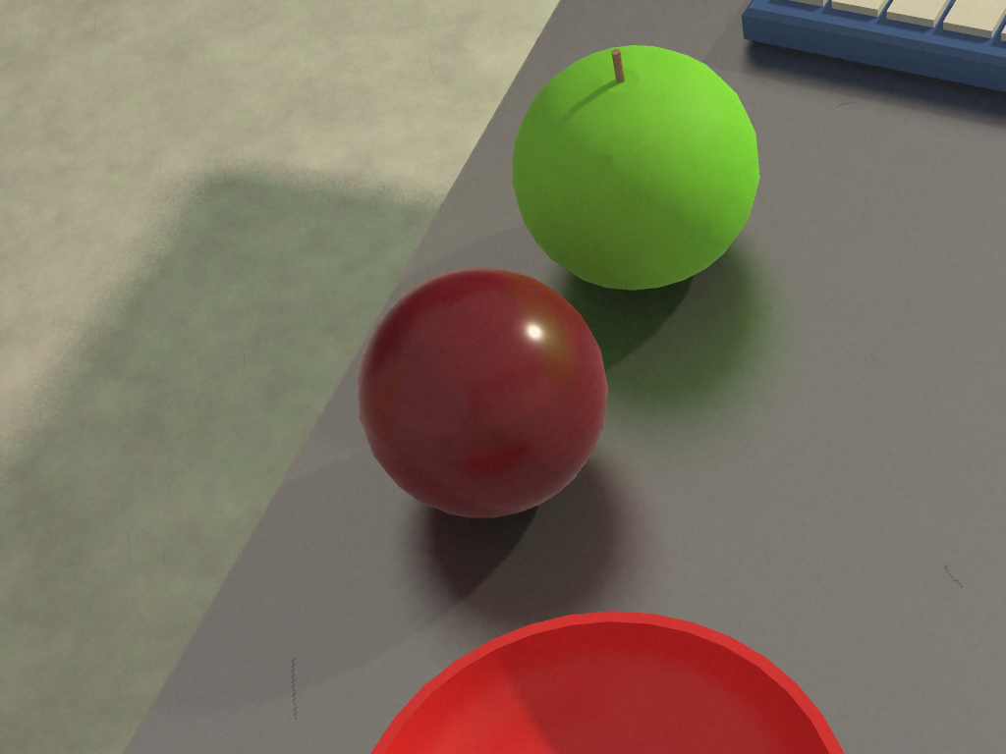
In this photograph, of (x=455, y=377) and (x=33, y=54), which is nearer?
(x=455, y=377)

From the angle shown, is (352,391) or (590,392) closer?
(590,392)

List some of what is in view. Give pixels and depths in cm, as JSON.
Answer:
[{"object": "ball", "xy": [482, 393], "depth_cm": 44.2}]

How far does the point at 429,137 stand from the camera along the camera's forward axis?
1651 mm

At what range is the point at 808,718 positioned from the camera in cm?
40.1

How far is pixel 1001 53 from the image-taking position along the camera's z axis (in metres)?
0.558

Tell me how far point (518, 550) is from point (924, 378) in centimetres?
12.3

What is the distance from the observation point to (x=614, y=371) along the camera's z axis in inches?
20.37

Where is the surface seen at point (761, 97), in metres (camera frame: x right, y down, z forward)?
(0.085, -0.092, 0.585)

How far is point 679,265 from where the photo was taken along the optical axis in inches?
19.95

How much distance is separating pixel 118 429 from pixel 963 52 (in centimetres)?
103.4

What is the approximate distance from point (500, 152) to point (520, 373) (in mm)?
164

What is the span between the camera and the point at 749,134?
0.507m

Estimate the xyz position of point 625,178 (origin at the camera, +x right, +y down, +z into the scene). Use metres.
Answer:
(0.034, -0.055, 0.489)

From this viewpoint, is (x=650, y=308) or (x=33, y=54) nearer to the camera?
(x=650, y=308)

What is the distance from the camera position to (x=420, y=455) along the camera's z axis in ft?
1.477

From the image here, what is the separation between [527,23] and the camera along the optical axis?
1741mm

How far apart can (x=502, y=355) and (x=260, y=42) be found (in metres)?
1.415
